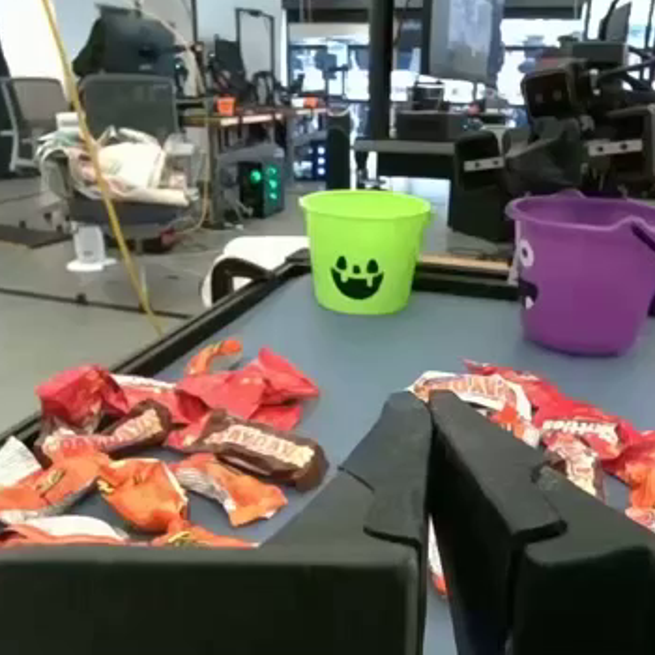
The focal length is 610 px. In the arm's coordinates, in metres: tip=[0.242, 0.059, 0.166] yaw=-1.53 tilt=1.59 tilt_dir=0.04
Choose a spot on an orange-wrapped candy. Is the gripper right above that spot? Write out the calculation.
Orange-wrapped candy: at (135, 483)
Where the gripper would land: below the image
Gap right in the image ~ -0.140 m
Gap up in the image ~ 0.200 m
Image right, in the arm's axes = (cos(yaw), sin(yaw)) = (cos(-1.53), sin(-1.53)) = (0.041, -0.999)
Image up, in the arm's axes = (-sin(yaw), cos(yaw)) = (0.999, 0.041)
Move = gap right * image right + gap up * image up = -0.140 * (0.041, -0.999) + 0.200 * (0.999, 0.041) = (0.194, 0.148) m
Target = tip + move = (0.242, 0.059) + (0.194, 0.148) = (0.436, 0.207) m
Length of the move = sqrt(0.194**2 + 0.148**2) = 0.244 m
Lined up (within 0.02 m)? 0.244 >= 0.02, so no
